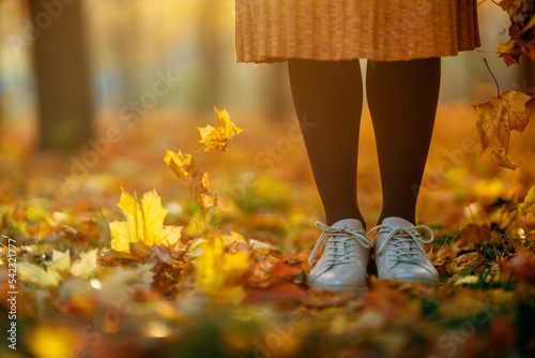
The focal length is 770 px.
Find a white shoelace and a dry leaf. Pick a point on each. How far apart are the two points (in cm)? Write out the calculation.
White shoelace: pixel (402, 239), depth ≈ 123.1 cm
Dry leaf: pixel (502, 118), depth ≈ 120.2 cm
Offset in the image plane ≈ 24.3 cm
Depth offset = 123.1 - 120.2 = 2.9 cm
Total distance = sqrt(offset in the image plane^2 + depth offset^2) = sqrt(24.3^2 + 2.9^2) = 24.5 cm
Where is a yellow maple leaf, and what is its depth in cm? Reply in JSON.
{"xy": [142, 223], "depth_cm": 120.5}
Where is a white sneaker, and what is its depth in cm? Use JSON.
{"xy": [340, 257], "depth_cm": 121.9}
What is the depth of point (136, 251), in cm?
116.6
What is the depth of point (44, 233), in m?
1.462
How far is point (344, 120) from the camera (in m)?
1.271
